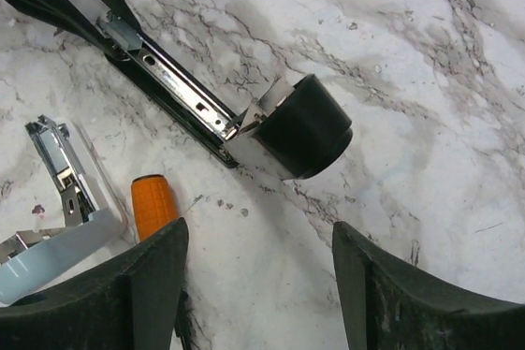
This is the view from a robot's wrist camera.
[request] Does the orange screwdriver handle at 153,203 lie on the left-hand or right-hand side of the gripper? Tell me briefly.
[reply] It's left for the orange screwdriver handle at 153,203.
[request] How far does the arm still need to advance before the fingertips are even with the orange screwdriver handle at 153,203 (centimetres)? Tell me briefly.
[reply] I'd say 6.3 centimetres.
